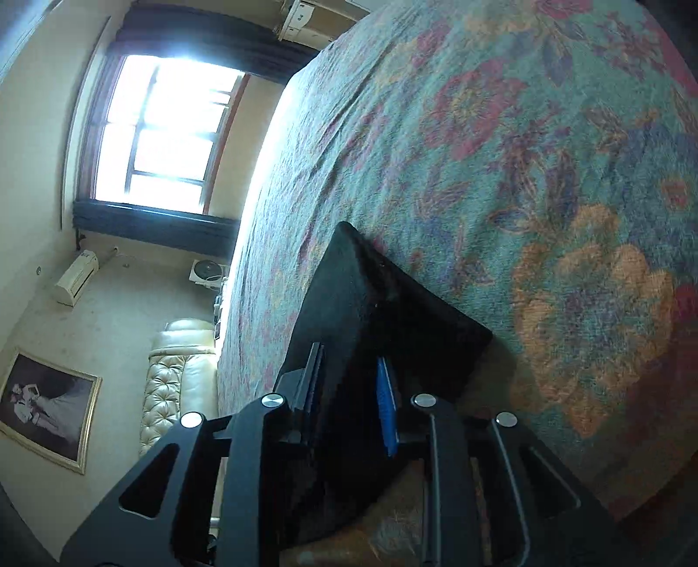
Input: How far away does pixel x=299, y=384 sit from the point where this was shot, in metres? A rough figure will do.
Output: 0.09 metres
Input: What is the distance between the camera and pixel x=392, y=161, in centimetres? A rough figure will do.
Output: 21 centimetres
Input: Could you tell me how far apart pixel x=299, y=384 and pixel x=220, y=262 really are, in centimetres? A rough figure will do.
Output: 333 centimetres
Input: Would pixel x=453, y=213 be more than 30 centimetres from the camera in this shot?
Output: No
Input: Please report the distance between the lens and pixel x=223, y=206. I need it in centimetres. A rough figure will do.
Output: 290 centimetres
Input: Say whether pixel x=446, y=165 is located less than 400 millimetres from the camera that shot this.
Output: Yes
